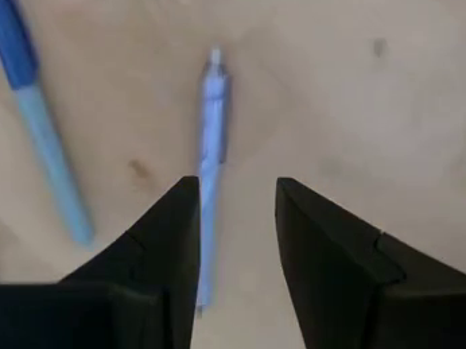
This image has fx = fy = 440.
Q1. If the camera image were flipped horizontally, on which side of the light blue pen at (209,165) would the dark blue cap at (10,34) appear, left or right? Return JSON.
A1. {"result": "right"}

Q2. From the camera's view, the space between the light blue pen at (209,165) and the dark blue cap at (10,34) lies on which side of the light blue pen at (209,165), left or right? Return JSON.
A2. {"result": "left"}

